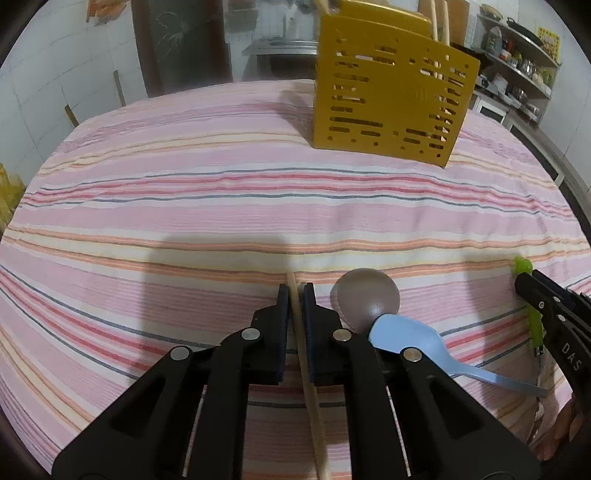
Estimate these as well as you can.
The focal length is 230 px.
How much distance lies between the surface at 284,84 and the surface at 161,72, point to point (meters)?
about 1.463 metres
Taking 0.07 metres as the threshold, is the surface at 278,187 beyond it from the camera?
yes
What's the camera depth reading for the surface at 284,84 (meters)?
about 0.320 metres
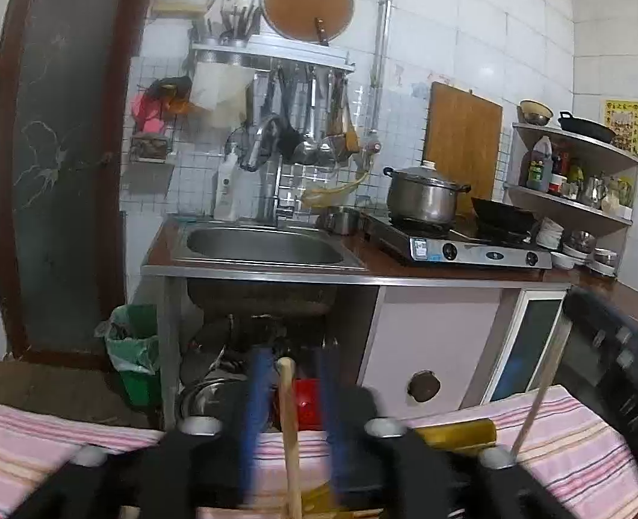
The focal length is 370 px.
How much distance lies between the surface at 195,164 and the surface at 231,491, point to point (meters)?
about 1.353 metres
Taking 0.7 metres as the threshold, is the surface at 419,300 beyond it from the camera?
yes
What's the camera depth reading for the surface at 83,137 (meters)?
about 1.148 metres
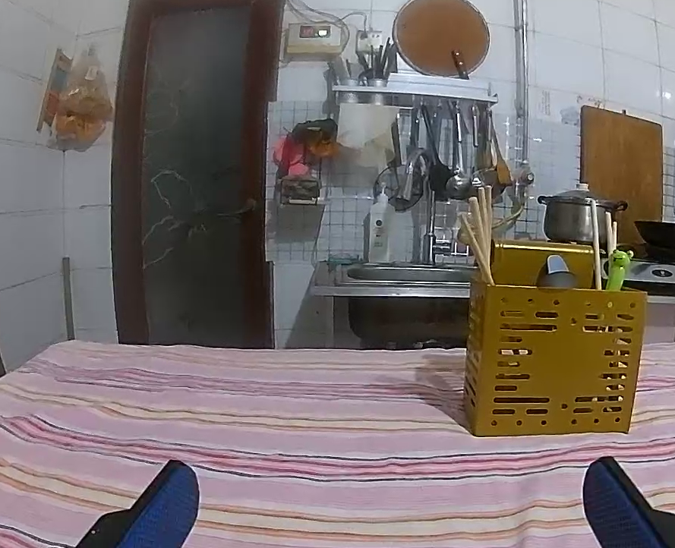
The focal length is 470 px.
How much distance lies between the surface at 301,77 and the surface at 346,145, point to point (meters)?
about 0.373 metres
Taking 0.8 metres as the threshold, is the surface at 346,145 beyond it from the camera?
yes
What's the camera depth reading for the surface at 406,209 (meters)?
about 1.616 metres
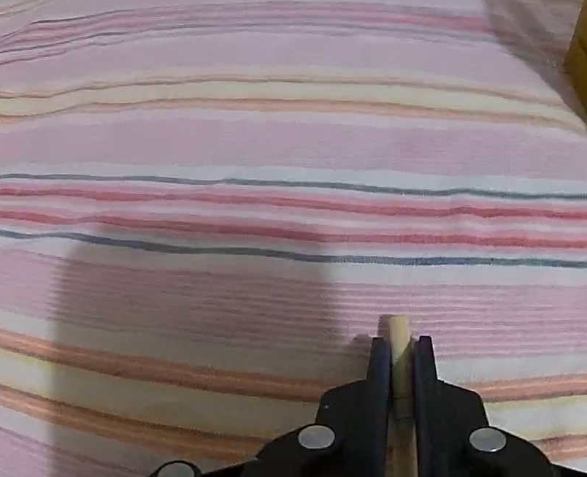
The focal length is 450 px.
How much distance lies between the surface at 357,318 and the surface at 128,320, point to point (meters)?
about 0.073 metres
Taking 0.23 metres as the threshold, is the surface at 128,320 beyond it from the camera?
no
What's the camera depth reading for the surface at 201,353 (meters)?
about 0.130 metres
